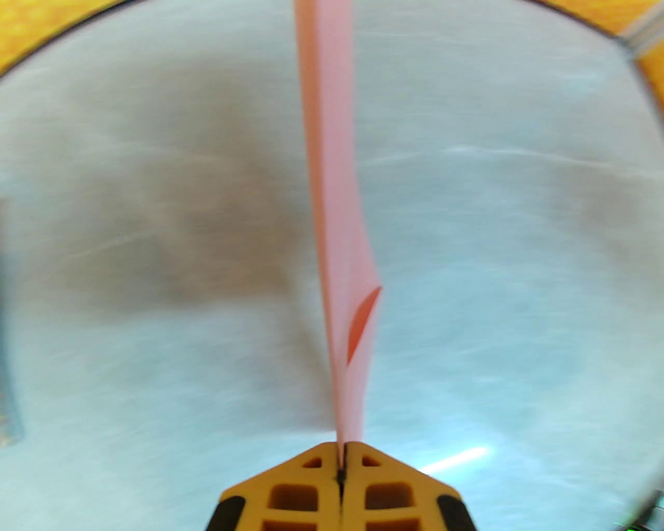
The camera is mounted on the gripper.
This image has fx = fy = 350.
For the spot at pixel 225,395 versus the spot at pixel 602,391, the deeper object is the spot at pixel 602,391.
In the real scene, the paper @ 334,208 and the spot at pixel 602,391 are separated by 0.28 m, point to point.
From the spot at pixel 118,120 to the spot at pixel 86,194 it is 0.06 m.
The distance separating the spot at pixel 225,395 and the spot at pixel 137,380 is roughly 0.06 m.
